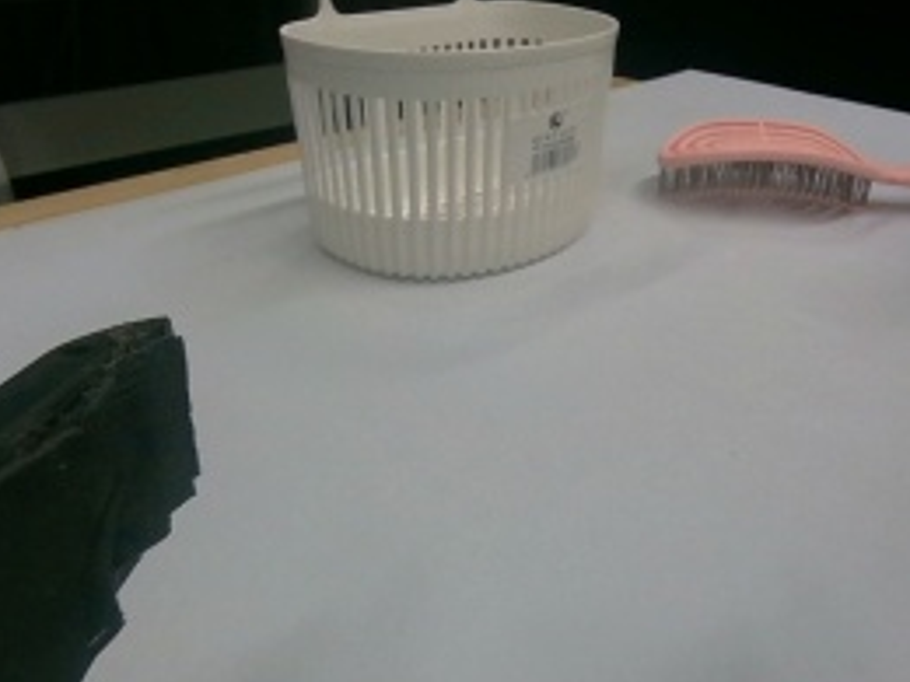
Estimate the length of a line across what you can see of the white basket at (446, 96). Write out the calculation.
Real span ≈ 13.9 cm
Opposite edges: (290, 74), (603, 112)
Span in the image = √((603 - 290)² + (112 - 74)²) = 315 px
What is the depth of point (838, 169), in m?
0.413
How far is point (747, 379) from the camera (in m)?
0.280
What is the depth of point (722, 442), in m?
0.248
